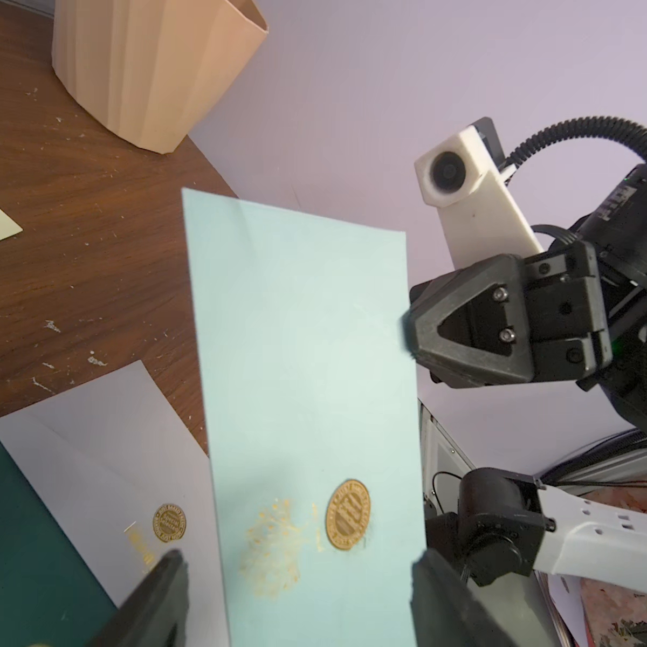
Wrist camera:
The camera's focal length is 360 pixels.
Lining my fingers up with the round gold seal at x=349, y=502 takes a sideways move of 21 mm to the right.
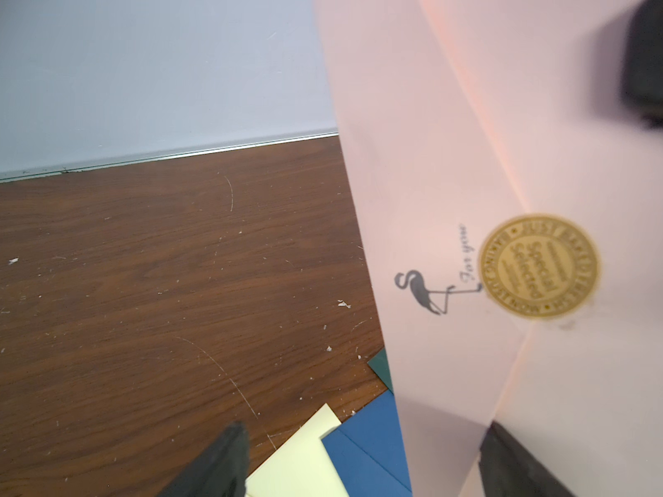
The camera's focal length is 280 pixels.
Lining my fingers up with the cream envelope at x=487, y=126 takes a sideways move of 28 mm to the right.
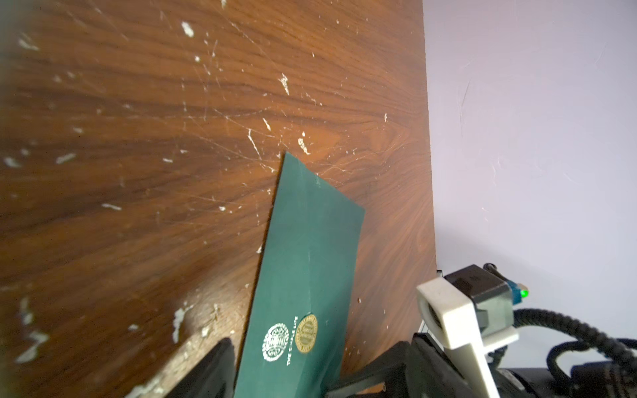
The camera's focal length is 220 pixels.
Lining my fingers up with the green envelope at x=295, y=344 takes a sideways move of 16 mm to the left.
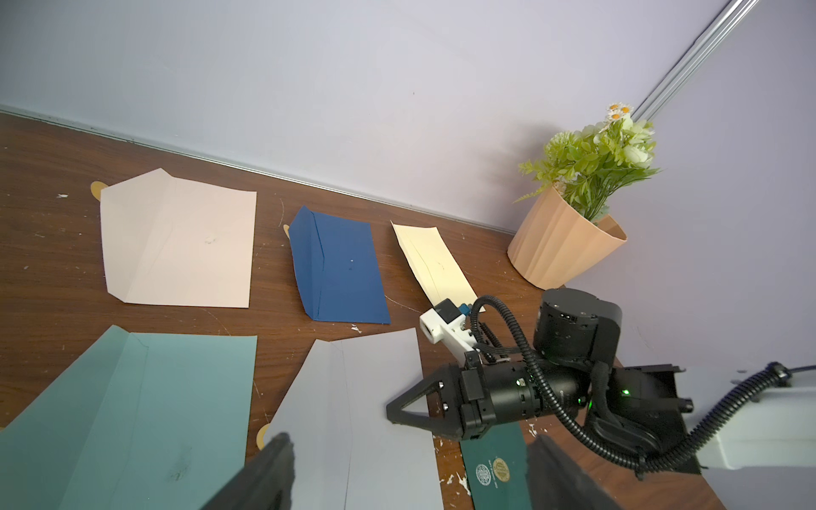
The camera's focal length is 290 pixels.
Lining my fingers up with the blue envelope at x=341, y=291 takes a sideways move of 98 mm to the left.
